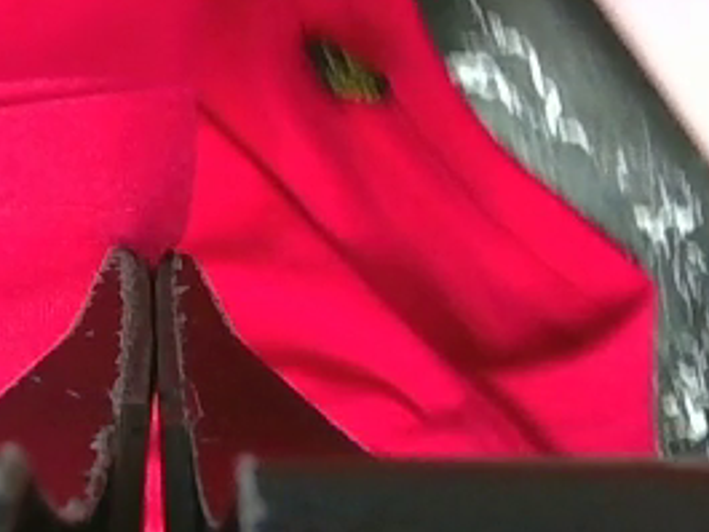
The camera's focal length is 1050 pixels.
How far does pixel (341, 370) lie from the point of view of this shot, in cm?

Seen from the camera, pixel (341, 370) lies at a depth of 24.8 cm.

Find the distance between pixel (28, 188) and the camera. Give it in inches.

The depth of pixel (28, 188) is 9.2 in.

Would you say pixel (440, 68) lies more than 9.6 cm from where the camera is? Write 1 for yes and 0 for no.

1

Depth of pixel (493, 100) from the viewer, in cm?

Pixel (493, 100) lies at roughly 23.8 cm from the camera.

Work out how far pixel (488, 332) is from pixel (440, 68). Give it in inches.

The 3D distance between pixel (488, 332) and pixel (440, 68) comes to 2.4 in.

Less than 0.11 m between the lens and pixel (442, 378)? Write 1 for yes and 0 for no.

0

